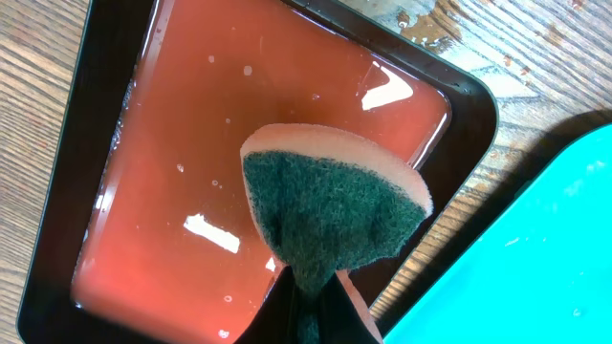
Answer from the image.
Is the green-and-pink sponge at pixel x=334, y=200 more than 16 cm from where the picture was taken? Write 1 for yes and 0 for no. 0
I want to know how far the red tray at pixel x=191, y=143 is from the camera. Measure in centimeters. 18.8
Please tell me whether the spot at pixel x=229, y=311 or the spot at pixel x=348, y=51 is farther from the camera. spot at pixel x=229, y=311
